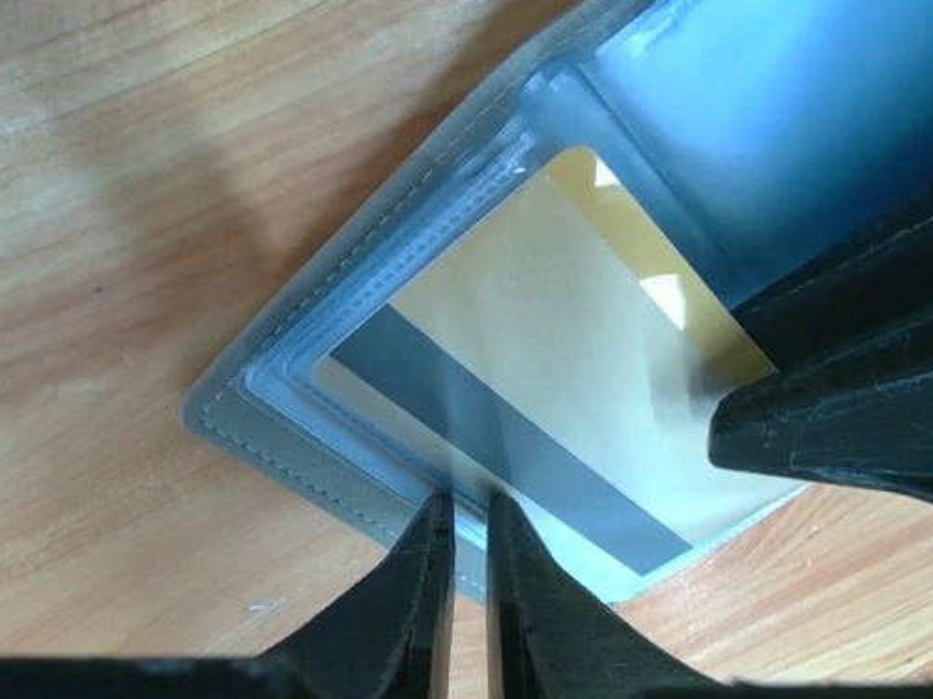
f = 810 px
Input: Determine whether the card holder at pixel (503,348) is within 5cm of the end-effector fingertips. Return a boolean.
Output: True
